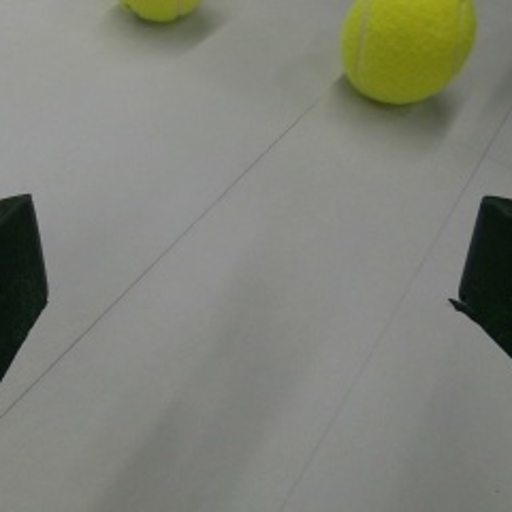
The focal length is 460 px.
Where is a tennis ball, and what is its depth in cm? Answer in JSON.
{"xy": [408, 37], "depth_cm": 21.8}
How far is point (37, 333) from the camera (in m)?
0.17
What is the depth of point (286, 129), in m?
0.25
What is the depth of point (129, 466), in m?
0.15
